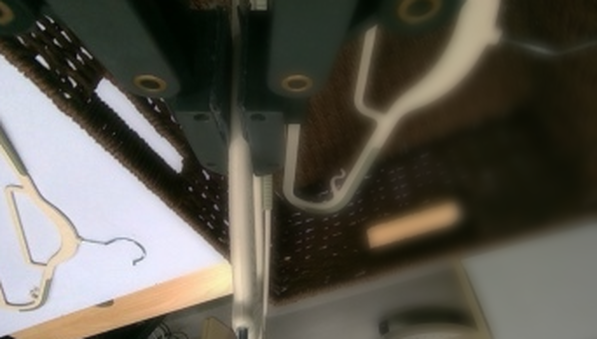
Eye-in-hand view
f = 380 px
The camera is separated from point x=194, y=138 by 8.9 cm.
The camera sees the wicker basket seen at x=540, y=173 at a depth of 29.2 cm.
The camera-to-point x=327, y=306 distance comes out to 177.0 cm.
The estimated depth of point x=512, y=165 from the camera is 30.8 cm.
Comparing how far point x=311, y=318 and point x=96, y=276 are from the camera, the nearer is point x=96, y=276.
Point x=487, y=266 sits 136.3 cm from the camera.
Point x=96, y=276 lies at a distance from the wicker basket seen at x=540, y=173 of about 53.1 cm.
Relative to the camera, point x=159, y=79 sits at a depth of 7.0 cm.
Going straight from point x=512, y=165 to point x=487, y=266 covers 121.6 cm.
